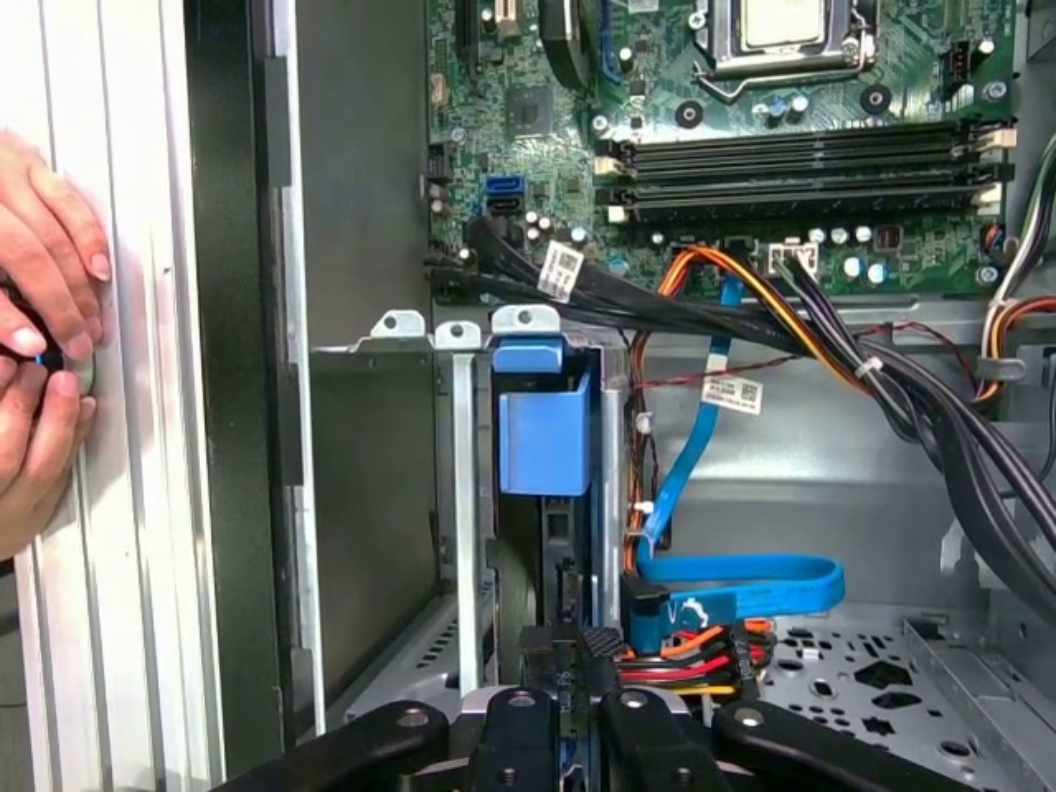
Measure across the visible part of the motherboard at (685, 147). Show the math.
True size ≈ 23.8 cm
Edges: (429, 147), (1008, 147)
Size in the image = 1008 − 429 = 579 px
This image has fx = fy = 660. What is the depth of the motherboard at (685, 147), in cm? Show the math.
Distance from the camera = focal length × true size / size in the image = 660 × 23.8 / 579 = 27.1 cm
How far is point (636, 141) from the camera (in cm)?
29.1
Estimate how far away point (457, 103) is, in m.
0.306
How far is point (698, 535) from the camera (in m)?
0.318
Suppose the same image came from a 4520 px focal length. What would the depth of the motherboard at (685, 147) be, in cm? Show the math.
Distance from the camera = focal length × true size / size in the image = 4520 × 23.8 / 579 = 185.8 cm
